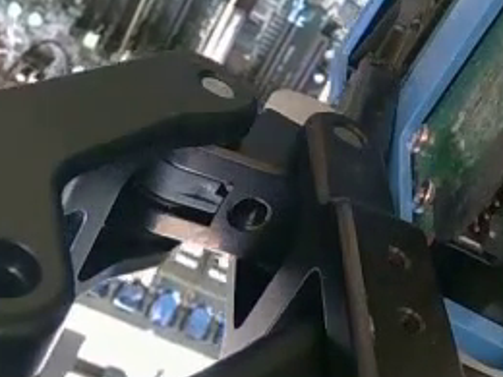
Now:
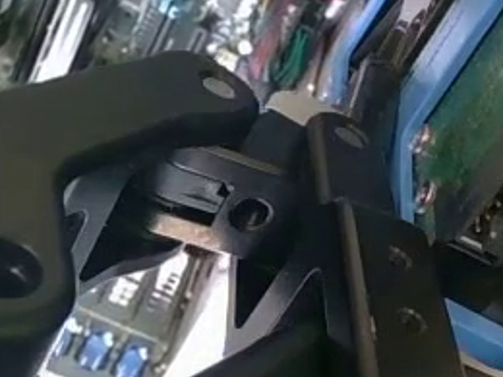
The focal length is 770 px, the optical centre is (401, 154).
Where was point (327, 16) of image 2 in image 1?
hidden
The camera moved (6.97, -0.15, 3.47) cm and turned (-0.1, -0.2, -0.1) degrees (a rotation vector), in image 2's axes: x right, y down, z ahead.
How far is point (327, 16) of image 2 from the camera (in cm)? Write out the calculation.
In image 1: hidden, so can't triangulate
Depth ≈ 44.0 cm
